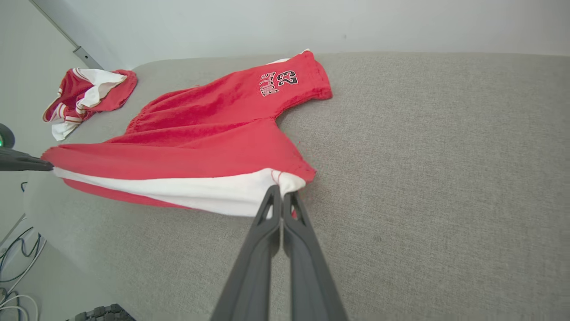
### How much farther off is pixel <516, 27> than pixel <177, 155>?
A. 18.3 cm B. 33.2 cm C. 10.1 cm
A.

### closer one? pixel <254, 142> / pixel <173, 19>
A. pixel <173, 19> B. pixel <254, 142>
B.

### What's farther from the viewpoint: pixel <372, 244> or pixel <319, 45>?
A. pixel <372, 244> B. pixel <319, 45>
B.

### Give an estimate of the distance between pixel <319, 45> and pixel <372, 244>.
A. 87.9 cm B. 59.9 cm
B.

### How much distance separates the camera from pixel <485, 252>?
A. 176.7 cm B. 37.2 cm C. 17.0 cm D. 81.0 cm
C.

### If you measured straight from pixel <173, 19> to pixel <254, 142> with a ruler, what would you get?
A. 77.1 cm B. 136.7 cm
A.

